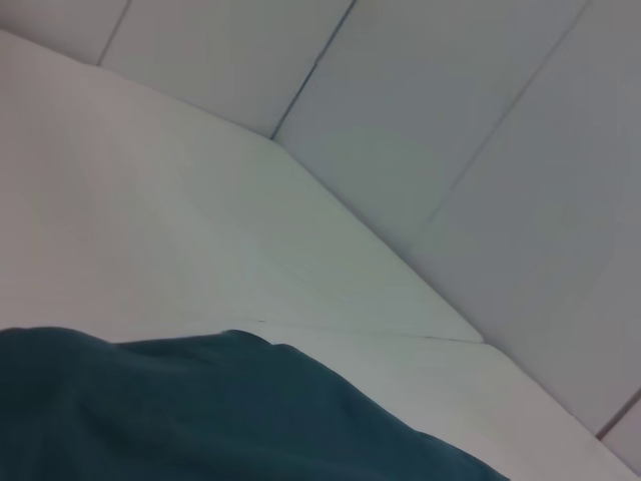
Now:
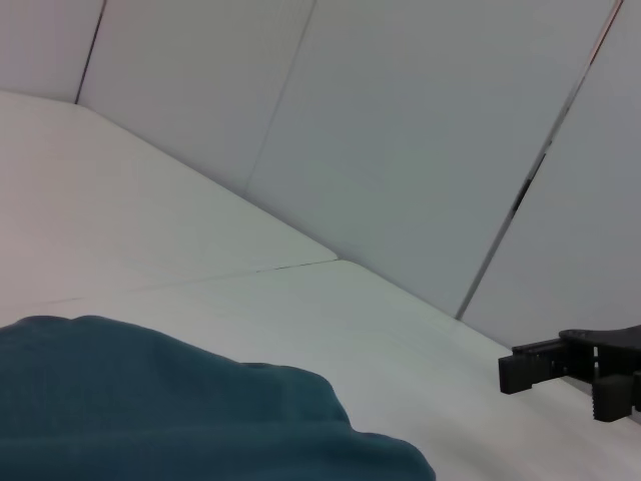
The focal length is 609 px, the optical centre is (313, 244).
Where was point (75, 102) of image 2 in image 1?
[271, 138]
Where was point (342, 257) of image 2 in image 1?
[487, 340]
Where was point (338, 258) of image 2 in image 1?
[483, 341]
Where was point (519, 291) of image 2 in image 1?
out of view
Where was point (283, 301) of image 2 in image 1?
[431, 372]
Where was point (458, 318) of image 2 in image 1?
[600, 438]
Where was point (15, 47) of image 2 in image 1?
[236, 81]
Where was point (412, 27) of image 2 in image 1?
[617, 136]
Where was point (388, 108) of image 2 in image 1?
[572, 208]
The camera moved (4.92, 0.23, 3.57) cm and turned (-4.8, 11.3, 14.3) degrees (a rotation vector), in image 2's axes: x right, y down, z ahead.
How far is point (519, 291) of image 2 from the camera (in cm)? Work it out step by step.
Same point in image 1: out of view, so can't triangulate
Estimated depth ≈ 77.2 cm
